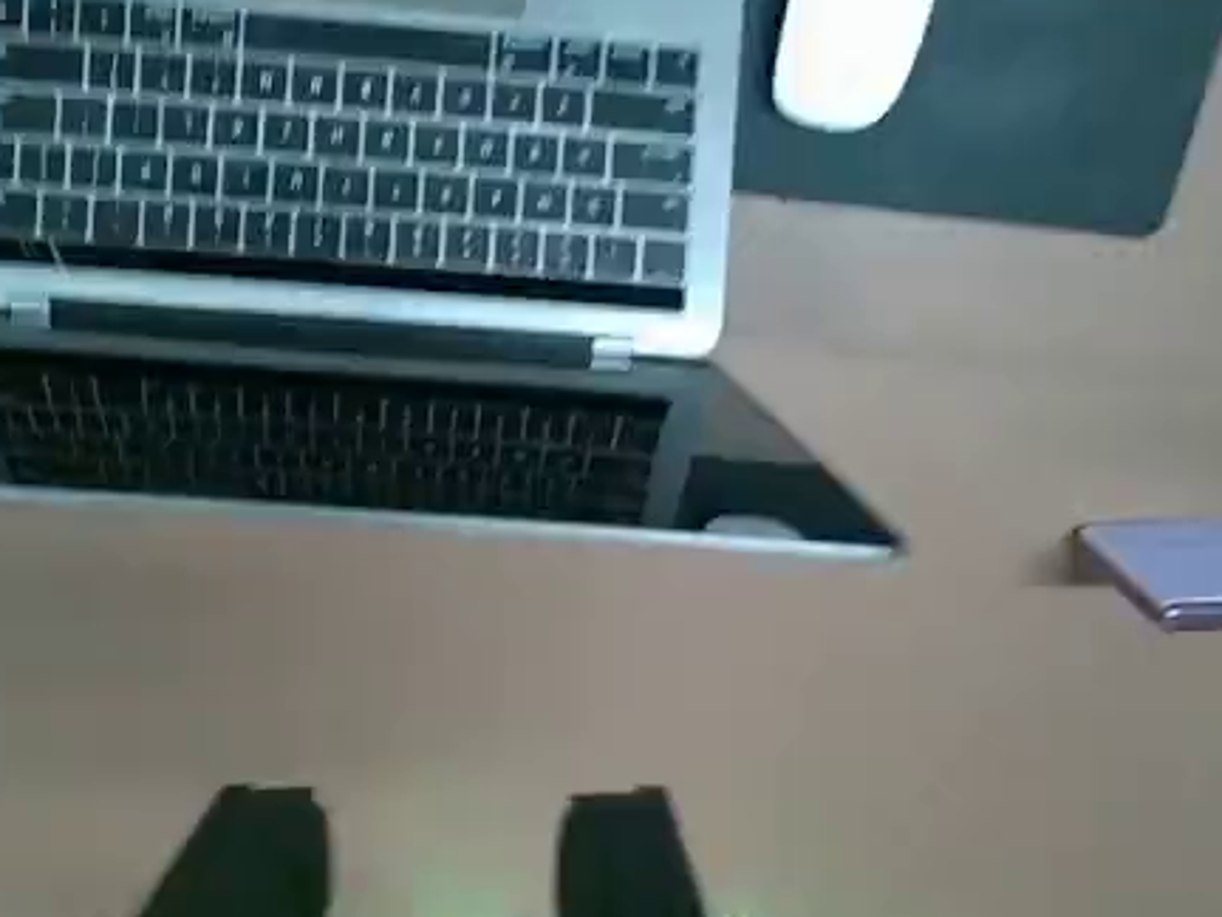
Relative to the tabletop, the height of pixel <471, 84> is 6 cm.
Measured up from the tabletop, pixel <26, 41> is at 6 cm.
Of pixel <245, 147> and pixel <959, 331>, pixel <245, 147> is higher.
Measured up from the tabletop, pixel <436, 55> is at 6 cm.
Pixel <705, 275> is 8 cm above the tabletop.
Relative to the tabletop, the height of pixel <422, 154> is 7 cm.
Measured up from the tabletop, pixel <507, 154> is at 7 cm.
